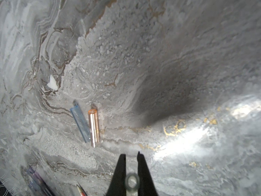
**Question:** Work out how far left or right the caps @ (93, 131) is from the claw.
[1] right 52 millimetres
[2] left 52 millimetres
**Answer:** 2

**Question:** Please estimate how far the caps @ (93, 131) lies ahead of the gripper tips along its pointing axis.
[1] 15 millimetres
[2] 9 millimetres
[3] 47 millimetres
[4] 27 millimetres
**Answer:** 3

